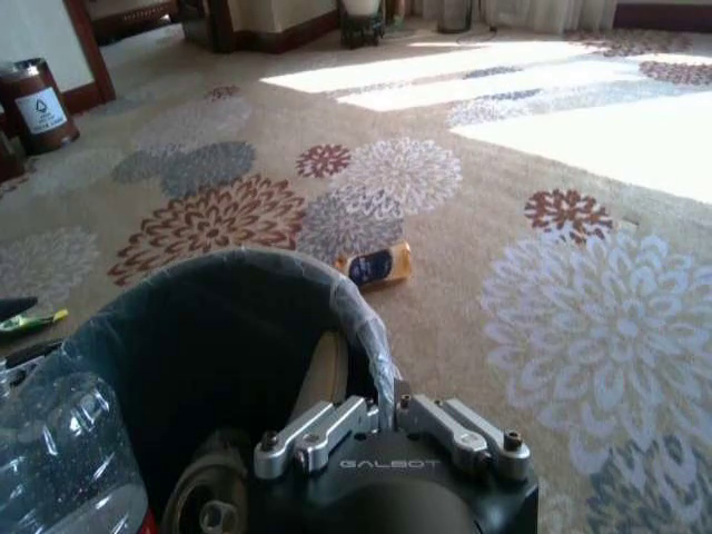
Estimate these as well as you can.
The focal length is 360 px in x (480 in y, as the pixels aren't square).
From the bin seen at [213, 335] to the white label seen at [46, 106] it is 79.2 inches.
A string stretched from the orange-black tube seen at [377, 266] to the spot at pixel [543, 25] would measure 79.0 inches.
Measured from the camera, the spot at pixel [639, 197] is 39.5 inches away.
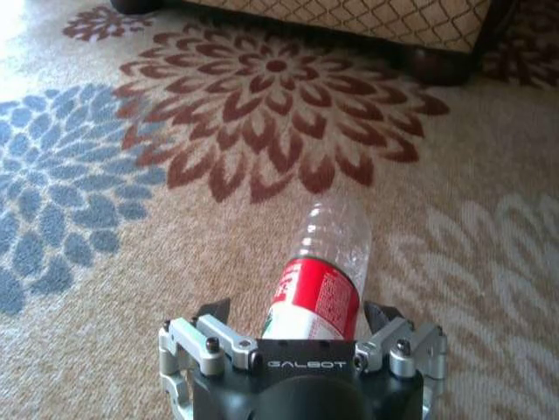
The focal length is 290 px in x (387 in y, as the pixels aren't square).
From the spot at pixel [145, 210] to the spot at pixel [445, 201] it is 13.7 inches.
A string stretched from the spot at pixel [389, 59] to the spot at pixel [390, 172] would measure 10.2 inches.
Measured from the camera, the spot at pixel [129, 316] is 10.0 inches away.
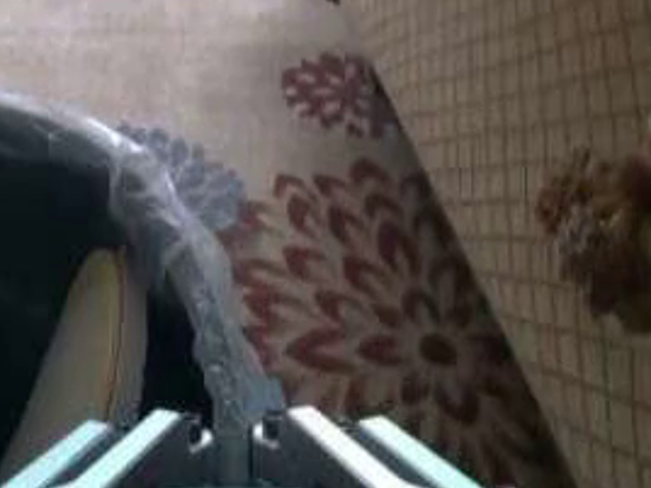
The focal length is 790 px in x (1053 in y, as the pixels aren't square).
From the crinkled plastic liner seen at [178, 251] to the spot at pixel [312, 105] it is 40.3 inches.
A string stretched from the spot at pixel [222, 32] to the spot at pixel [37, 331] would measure 45.1 inches.
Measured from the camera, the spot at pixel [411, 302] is 36.8 inches away.
